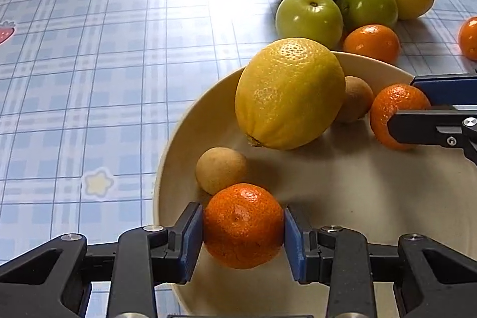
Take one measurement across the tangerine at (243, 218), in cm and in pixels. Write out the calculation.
Real size ≈ 3.4 cm
Endpoints: (243, 183), (243, 269)
Size in the image = 269 − 183 = 86 px
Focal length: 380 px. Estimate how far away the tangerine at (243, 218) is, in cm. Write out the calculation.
Distance = focal length × real size / size in the image = 380 × 3.4 / 86 = 15.0 cm
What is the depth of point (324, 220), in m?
0.189
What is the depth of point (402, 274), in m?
0.089
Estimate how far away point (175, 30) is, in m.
0.276
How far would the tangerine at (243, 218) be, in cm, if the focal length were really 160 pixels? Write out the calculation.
Distance = focal length × real size / size in the image = 160 × 3.4 / 86 = 6.3 cm
